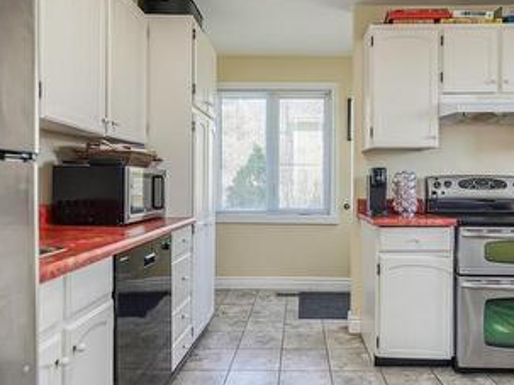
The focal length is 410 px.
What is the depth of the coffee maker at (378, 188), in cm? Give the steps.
Edge pixels: (377, 167), (377, 215)
Real size ≈ 33.8 cm
Size in pixels = 215 − 167 = 48 px
Distance from the camera = focal length × real size / size in pixels = 410 × 33.8 / 48 = 288.7 cm
